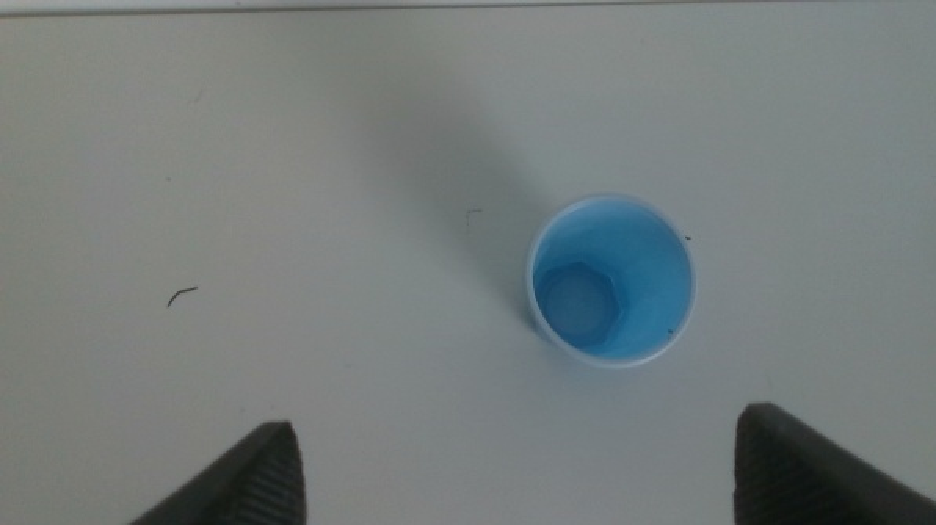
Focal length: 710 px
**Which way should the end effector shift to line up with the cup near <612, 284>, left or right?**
It's right for the cup near <612, 284>.

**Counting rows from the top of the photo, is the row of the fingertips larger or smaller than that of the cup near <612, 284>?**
The row number is larger for the fingertips.

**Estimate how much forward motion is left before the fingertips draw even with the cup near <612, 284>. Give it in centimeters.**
The cup near <612, 284> is 23.5cm ahead.

